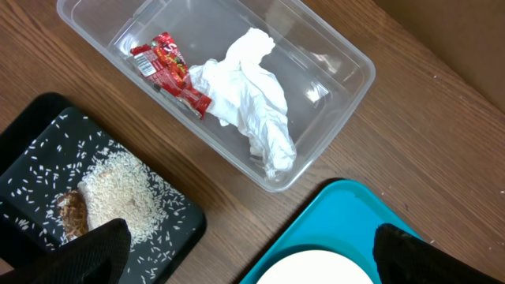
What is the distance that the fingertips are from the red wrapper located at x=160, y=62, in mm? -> 317 mm
